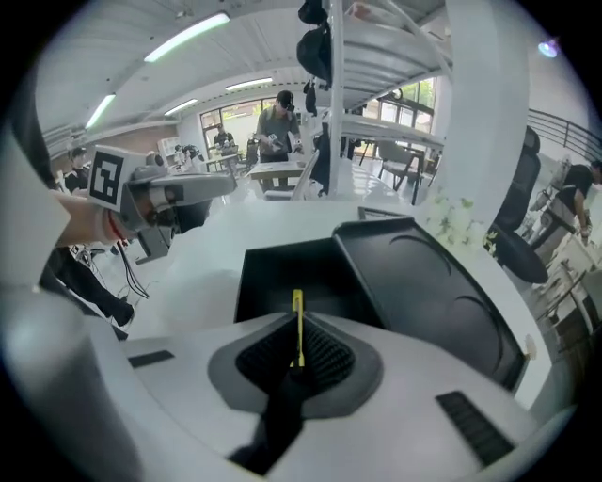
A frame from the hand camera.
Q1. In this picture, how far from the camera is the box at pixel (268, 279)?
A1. Its depth is about 0.192 metres.

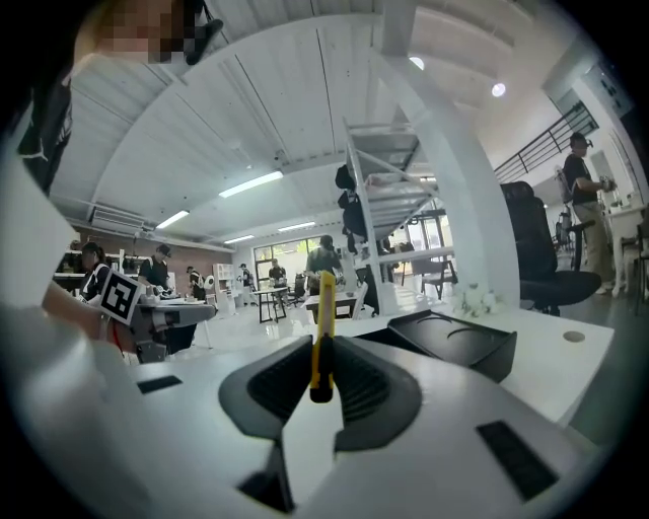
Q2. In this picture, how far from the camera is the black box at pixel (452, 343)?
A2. Its depth is about 0.208 metres.

